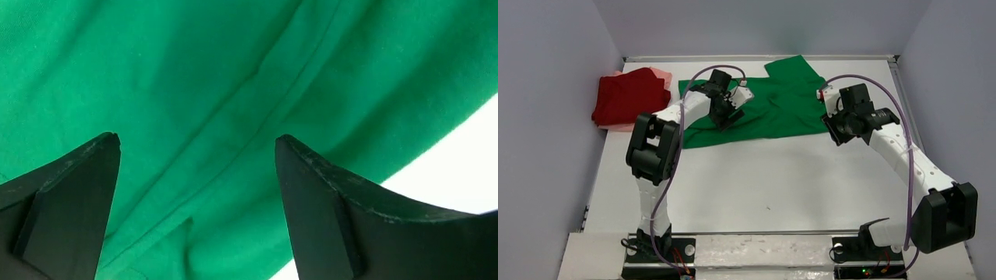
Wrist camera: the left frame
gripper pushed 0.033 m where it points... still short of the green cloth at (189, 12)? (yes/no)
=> yes
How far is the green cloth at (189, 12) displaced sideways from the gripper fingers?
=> 0.003 m left
